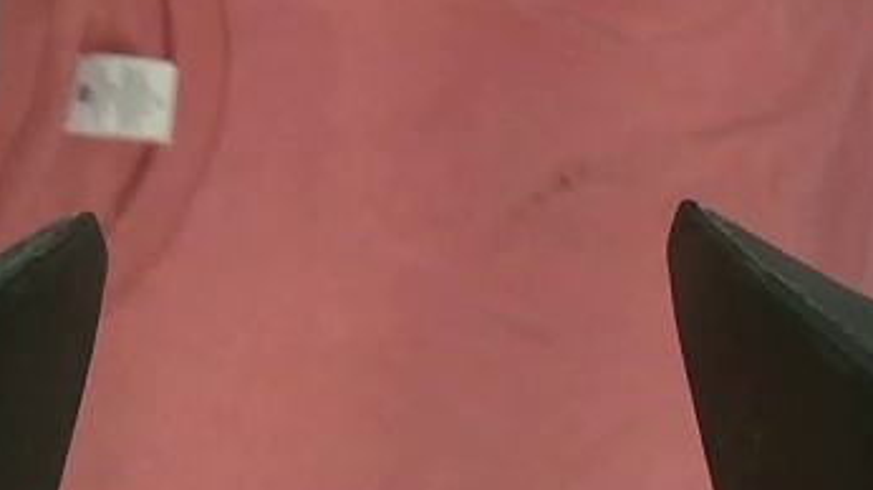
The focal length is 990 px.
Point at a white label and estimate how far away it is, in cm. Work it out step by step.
Location: (122, 99)
Endpoints: (75, 92), (173, 102)
Size in the image = sqrt((173 - 75)**2 + (102 - 92)**2) = 99 px
Real size ~ 3.2 cm
Depth = focal length * real size / size in the image = 990 * 3.2 / 99 = 32.0 cm
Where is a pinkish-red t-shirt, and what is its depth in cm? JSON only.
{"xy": [387, 471], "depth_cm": 38.9}
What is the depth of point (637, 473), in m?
0.47
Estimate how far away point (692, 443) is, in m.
0.50
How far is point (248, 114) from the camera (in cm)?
35.5
